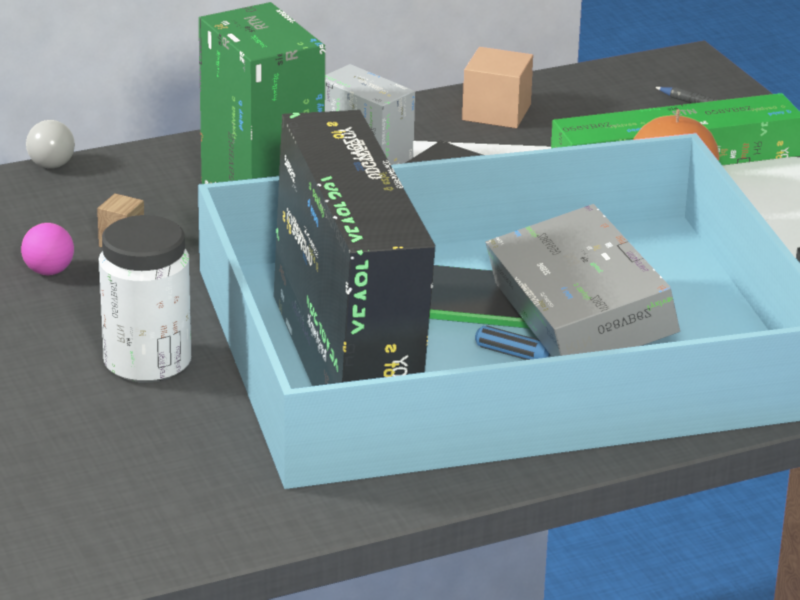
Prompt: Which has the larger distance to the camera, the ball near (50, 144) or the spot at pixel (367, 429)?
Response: ball near (50, 144)

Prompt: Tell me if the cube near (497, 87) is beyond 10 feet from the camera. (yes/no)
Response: No.

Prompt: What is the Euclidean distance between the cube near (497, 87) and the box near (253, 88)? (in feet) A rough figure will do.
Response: 1

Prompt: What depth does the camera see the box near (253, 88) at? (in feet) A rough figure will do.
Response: 6

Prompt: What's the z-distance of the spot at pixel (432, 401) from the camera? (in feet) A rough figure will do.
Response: 6

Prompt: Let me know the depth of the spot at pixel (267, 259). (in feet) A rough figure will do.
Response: 6

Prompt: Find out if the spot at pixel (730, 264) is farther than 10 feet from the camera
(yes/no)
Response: No.

